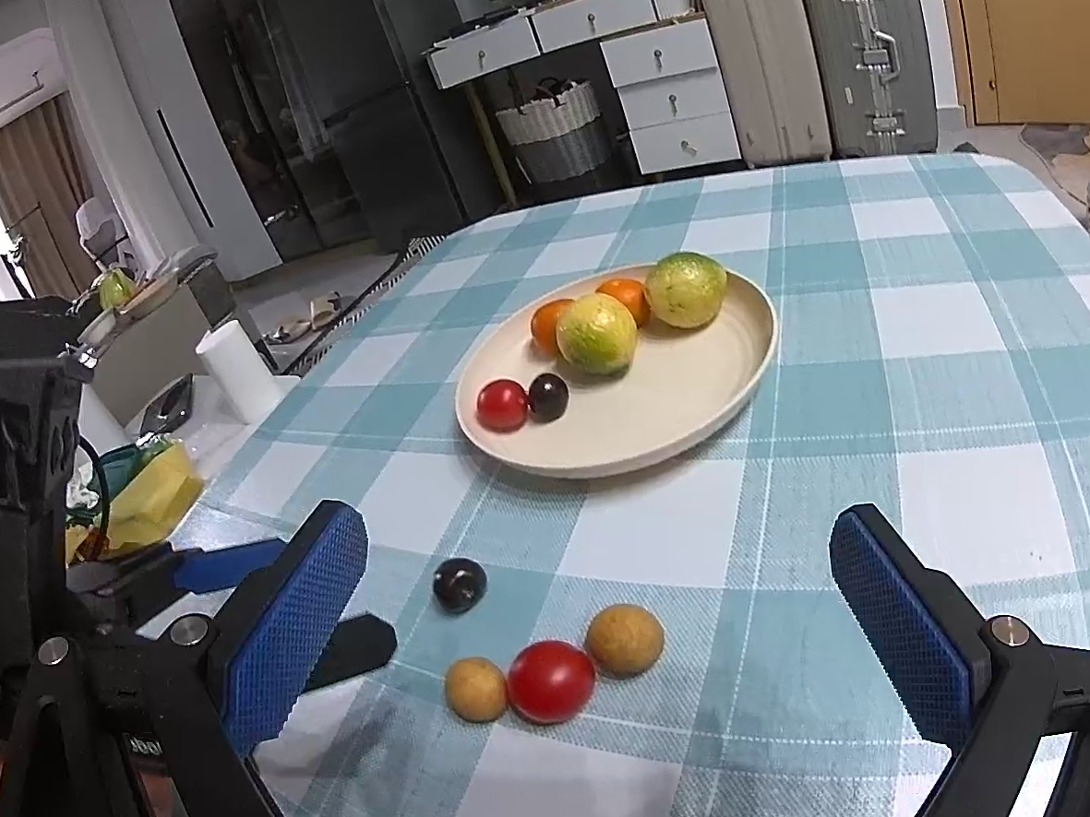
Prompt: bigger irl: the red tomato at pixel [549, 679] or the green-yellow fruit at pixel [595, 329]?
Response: green-yellow fruit

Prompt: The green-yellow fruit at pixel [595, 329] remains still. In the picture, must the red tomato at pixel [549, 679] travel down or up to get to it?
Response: up

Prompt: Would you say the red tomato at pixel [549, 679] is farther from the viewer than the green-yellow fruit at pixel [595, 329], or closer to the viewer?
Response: closer

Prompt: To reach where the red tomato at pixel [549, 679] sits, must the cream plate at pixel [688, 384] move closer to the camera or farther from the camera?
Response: closer

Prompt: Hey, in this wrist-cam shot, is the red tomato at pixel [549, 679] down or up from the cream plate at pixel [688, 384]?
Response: down

